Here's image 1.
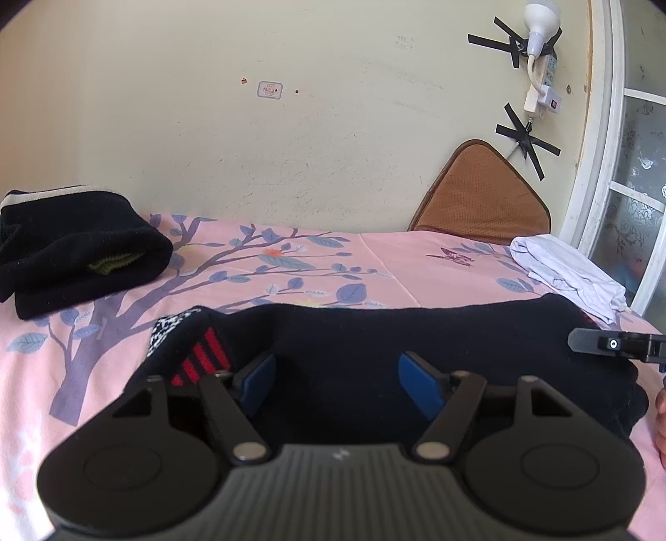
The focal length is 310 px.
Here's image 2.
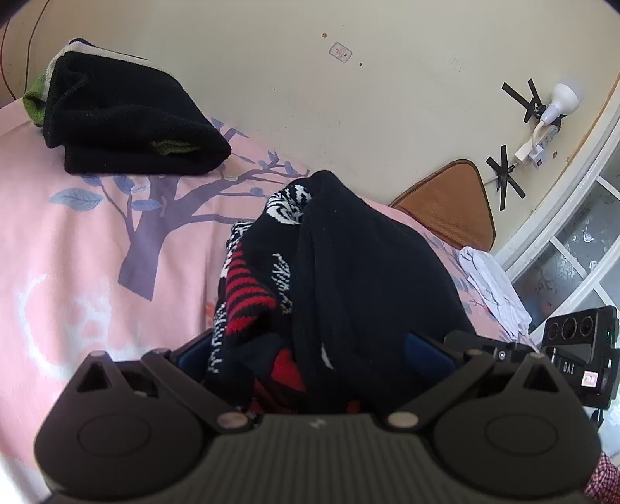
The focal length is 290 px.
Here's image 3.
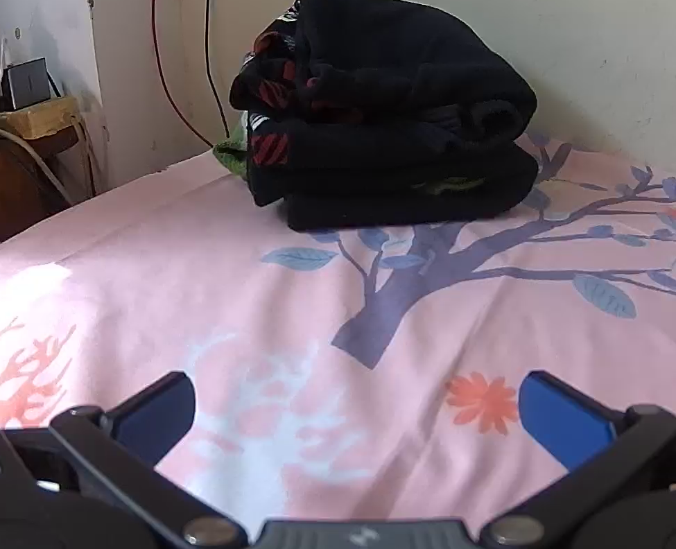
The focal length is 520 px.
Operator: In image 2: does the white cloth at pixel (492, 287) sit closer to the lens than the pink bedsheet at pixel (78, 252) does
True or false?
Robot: False
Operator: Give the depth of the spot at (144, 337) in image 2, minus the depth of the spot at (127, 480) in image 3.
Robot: 5.0 cm
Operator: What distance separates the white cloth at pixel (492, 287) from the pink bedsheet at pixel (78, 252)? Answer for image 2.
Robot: Approximately 62.0 cm
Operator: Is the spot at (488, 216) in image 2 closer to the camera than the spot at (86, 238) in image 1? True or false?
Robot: False
